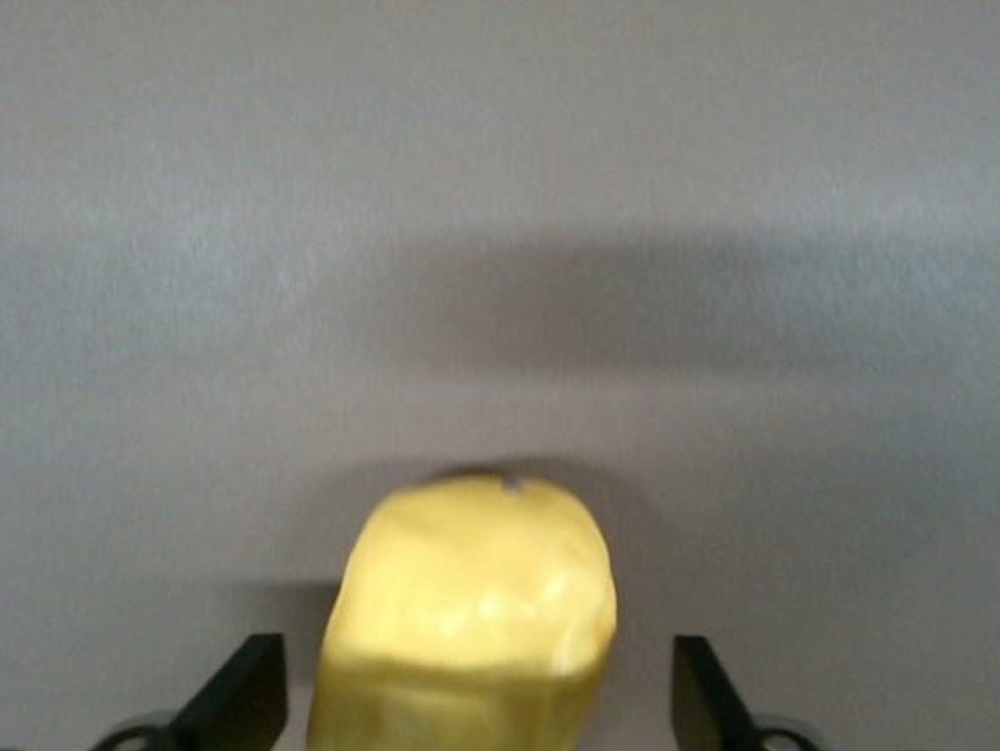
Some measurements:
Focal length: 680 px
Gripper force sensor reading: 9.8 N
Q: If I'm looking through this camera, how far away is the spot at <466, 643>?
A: 0.129 m.
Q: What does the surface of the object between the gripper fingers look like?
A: It looks smooth and slightly shiny, with a few soft bumps and creases.
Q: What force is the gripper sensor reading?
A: The gripper force sensor is reading 9.8 N.
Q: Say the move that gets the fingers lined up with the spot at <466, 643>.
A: Left by 0.000 m and up by 0.024 m.
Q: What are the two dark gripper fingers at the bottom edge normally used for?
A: They are normally used for grasping and holding objects.
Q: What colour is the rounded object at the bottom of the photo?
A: The rounded object is yellow.
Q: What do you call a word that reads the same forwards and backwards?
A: A palindrome
